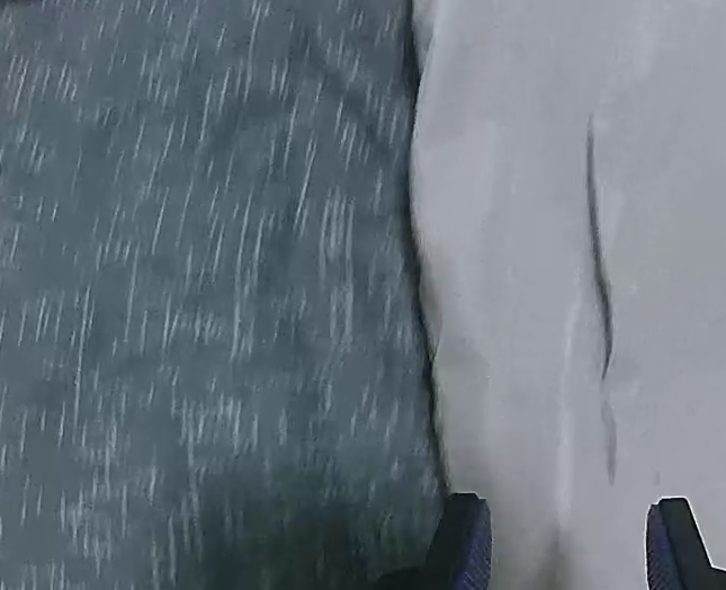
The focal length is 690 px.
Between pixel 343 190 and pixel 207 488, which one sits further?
pixel 343 190

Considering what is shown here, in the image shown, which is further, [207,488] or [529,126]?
[529,126]

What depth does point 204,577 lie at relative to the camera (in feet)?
0.595

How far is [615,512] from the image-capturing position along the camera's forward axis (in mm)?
197

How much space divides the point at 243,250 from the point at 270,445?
0.199 feet

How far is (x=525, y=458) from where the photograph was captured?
0.195m

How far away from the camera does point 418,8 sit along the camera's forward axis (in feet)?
0.752

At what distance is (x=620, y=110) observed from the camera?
0.819 ft

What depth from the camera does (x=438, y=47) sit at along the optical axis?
21.9 centimetres

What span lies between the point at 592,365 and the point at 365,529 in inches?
3.54

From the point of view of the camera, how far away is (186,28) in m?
0.236

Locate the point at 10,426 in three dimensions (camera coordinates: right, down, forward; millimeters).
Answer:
(-108, 35, 184)

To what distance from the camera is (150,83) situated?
0.746 feet

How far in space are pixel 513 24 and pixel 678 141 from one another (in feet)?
0.274

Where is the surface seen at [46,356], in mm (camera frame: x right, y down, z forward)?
(-97, 16, 193)

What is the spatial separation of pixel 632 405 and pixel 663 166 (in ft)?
0.326

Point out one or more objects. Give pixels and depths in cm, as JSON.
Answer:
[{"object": "pale grey zip-front jacket", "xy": [678, 194], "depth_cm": 24.6}]
